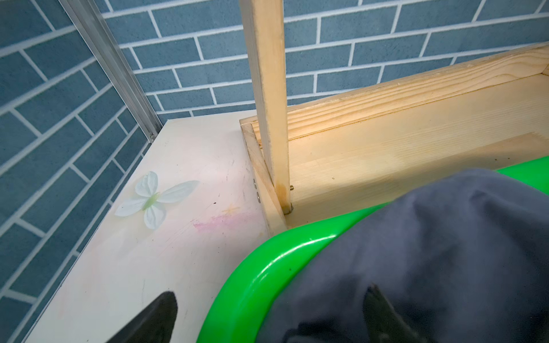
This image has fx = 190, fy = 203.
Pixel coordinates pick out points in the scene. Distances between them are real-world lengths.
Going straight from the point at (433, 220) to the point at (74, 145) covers 43.7 cm.
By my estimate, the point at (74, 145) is 29.9 cm from the camera.
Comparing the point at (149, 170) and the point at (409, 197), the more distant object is the point at (149, 170).
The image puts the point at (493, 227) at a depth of 7.2 cm.
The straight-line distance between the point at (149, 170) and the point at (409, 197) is 35.7 cm.
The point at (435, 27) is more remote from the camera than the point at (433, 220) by 24.1 cm.
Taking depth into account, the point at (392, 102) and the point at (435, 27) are 14.8 cm apart.
